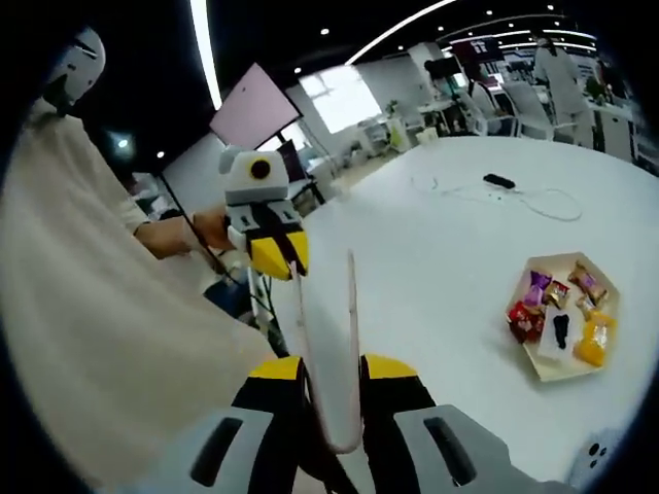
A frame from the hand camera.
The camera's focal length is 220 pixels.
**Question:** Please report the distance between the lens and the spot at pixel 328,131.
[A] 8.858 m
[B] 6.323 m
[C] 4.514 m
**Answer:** [C]

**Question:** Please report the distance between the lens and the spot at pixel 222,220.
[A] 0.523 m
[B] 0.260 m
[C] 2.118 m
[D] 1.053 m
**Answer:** [B]

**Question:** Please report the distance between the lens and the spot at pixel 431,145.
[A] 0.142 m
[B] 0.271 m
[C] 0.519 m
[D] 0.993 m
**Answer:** [D]

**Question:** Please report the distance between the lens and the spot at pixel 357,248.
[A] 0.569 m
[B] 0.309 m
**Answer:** [A]

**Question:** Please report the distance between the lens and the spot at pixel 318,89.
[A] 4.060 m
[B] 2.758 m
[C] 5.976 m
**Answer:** [A]

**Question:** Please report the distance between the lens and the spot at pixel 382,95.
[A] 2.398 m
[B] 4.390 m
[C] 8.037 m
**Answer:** [B]

